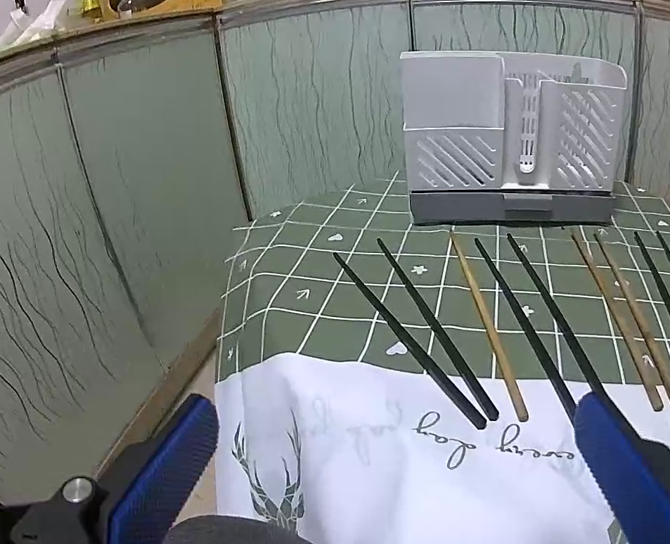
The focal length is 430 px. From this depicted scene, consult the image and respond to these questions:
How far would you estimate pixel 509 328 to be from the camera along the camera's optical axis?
0.32m

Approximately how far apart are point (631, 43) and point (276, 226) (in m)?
0.73

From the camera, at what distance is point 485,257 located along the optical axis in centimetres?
39.4

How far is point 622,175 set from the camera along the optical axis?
725 millimetres

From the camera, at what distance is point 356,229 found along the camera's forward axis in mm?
480

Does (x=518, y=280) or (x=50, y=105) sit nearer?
(x=518, y=280)

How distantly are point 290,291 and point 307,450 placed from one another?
6.44 inches

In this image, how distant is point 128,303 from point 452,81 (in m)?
0.66

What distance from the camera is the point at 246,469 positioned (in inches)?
13.36

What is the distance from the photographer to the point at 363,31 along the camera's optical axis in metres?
0.78

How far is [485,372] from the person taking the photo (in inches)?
11.21

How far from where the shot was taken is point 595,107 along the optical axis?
1.188ft

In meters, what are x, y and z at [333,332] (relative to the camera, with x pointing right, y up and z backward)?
(-0.001, -0.048, -0.343)

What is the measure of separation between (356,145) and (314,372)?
0.71m

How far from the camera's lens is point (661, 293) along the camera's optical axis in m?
0.31

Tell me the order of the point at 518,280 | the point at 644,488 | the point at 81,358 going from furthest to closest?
1. the point at 81,358
2. the point at 518,280
3. the point at 644,488

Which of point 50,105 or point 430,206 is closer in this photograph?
point 430,206

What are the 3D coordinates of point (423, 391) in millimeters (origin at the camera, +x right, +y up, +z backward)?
(58, -80, -278)

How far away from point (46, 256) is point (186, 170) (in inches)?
15.35

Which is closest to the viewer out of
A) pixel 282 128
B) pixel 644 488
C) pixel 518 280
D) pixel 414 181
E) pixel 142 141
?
pixel 644 488

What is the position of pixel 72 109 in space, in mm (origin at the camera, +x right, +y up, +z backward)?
(-436, 261, -576)

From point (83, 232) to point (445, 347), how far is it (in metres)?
0.62

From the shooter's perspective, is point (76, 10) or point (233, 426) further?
point (76, 10)
